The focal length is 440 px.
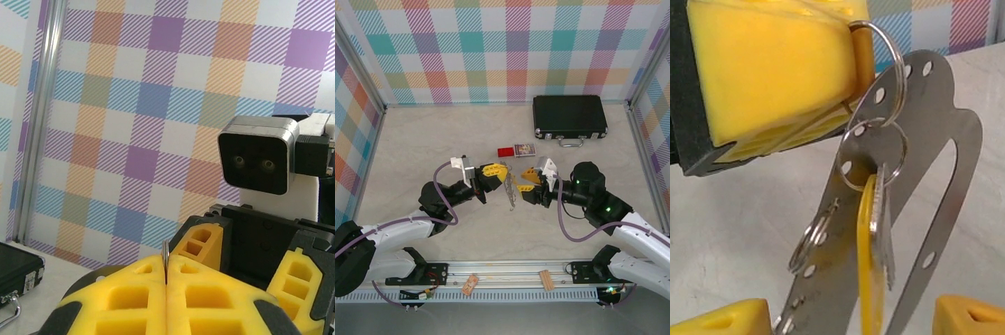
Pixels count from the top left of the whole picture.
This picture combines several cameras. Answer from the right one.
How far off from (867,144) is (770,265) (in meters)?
0.38

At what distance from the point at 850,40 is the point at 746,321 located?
0.06 metres

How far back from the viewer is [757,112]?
95 mm

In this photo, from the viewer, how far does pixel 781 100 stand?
9.3 centimetres

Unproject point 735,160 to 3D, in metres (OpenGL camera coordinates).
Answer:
(-0.027, 0.002, -0.117)

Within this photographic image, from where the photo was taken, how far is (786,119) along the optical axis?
9.5 centimetres

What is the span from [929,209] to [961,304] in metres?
0.43

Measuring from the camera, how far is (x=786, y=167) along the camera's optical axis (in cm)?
58.1

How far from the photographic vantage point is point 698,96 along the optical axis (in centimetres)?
10.4

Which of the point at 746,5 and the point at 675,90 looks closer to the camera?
the point at 746,5

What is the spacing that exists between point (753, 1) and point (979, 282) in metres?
0.38

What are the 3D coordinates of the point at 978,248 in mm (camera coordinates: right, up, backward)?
(146, -83, -454)

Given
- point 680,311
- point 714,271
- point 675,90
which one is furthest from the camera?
point 714,271

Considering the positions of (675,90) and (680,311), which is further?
(680,311)

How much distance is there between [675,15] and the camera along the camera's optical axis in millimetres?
104

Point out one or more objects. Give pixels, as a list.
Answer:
- keyring [901,73]
- key [872,261]

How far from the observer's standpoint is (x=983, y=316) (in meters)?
0.08

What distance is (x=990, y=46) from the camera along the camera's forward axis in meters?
0.82
